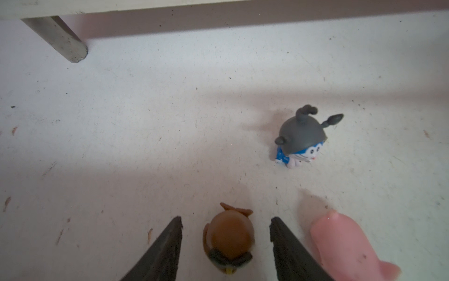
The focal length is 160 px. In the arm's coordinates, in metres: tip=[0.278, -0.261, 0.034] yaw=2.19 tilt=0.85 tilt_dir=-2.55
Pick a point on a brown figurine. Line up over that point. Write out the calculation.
Brown figurine: pixel (228, 235)
Spot straight below the gripper: (225, 226)
Error right in the picture ≈ 0.001 m
Error up in the picture ≈ -0.003 m
Picture right, in the arm's axes = (cos(yaw), sin(yaw)) = (cos(2.19), sin(2.19)) = (-0.580, 0.814)
Picture up, in the arm's axes = (-sin(yaw), cos(yaw)) = (-0.814, -0.580)
Move = error right × picture right + error up × picture up = 0.001 × (-0.580, 0.814) + (-0.003) × (-0.814, -0.580) = (0.002, 0.003) m
New position = tip + move = (0.278, -0.261) + (0.002, 0.003) = (0.280, -0.258) m
Length of the move = √(0.002² + 0.003²) = 0.004 m
Lined up before the move (within 0.02 m)? 0.004 < 0.02, so yes
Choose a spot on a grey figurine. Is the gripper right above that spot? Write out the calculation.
Grey figurine: pixel (301, 136)
Spot straight below the gripper: (225, 226)
Error right in the picture ≈ 0.047 m
Error up in the picture ≈ 0.049 m
Picture right, in the arm's axes = (cos(yaw), sin(yaw)) = (cos(2.19), sin(2.19)) = (-0.580, 0.814)
Picture up, in the arm's axes = (-sin(yaw), cos(yaw)) = (-0.814, -0.580)
Move = error right × picture right + error up × picture up = 0.047 × (-0.580, 0.814) + 0.049 × (-0.814, -0.580) = (-0.067, 0.010) m
New position = tip + move = (0.278, -0.261) + (-0.067, 0.010) = (0.211, -0.251) m
Length of the move = √((-0.067)² + 0.010²) = 0.068 m
Lined up (within 0.02 m)? 0.068 ≥ 0.02, so no
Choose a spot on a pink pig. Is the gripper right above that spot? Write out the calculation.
Pink pig: pixel (345, 245)
Spot straight below the gripper: (225, 226)
Error right in the picture ≈ 0.070 m
Error up in the picture ≈ -0.010 m
Picture right, in the arm's axes = (cos(yaw), sin(yaw)) = (cos(2.19), sin(2.19)) = (-0.580, 0.814)
Picture up, in the arm's axes = (-sin(yaw), cos(yaw)) = (-0.814, -0.580)
Move = error right × picture right + error up × picture up = 0.070 × (-0.580, 0.814) + (-0.010) × (-0.814, -0.580) = (-0.032, 0.063) m
New position = tip + move = (0.278, -0.261) + (-0.032, 0.063) = (0.246, -0.198) m
Length of the move = √((-0.032)² + 0.063²) = 0.071 m
Lined up (within 0.02 m)? 0.071 ≥ 0.02, so no
